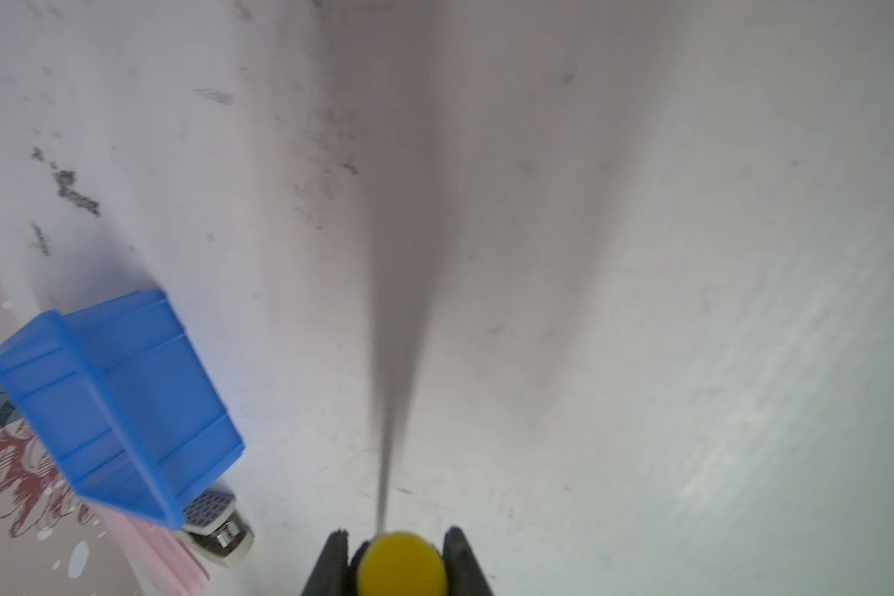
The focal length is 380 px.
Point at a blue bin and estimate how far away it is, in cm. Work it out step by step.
Position in the image: (99, 373)
Endpoints: (66, 316), (192, 500)
Apparent size = sqrt((192 - 66)**2 + (500 - 316)**2) = 223 px
Physical size ~ 11.8 cm
Distance from the camera = focal length * physical size / apparent size = 380 * 11.8 / 223 = 20.1 cm
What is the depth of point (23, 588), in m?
0.56
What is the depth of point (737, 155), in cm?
8.9
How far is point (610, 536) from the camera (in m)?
0.15
